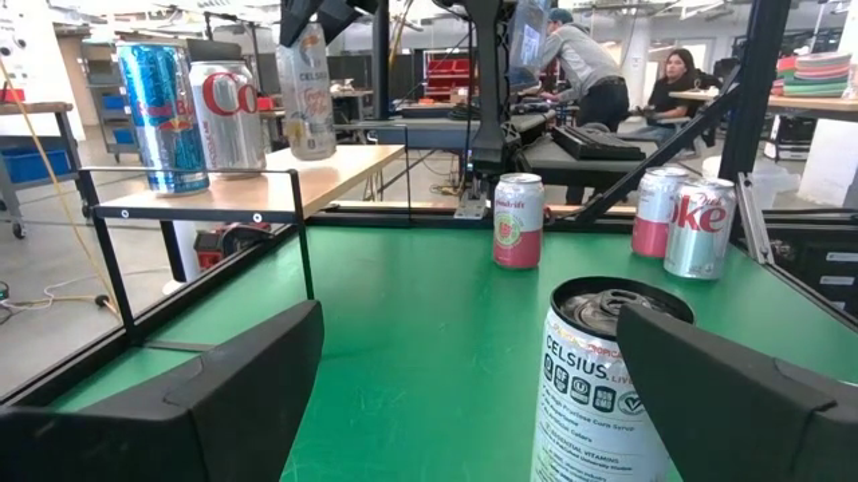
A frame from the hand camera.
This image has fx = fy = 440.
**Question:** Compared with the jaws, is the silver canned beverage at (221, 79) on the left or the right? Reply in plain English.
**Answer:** I'm going with left.

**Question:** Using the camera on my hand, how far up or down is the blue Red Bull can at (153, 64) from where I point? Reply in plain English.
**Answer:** 7.4 cm up in the wrist view.

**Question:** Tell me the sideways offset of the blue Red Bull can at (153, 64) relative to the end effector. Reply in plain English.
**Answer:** 24.6 cm to the left.

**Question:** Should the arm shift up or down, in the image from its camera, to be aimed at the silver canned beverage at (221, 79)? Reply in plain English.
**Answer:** Up, toward the silver canned beverage at (221, 79).

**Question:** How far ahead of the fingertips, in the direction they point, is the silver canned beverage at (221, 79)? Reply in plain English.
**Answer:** 37.4 cm ahead.

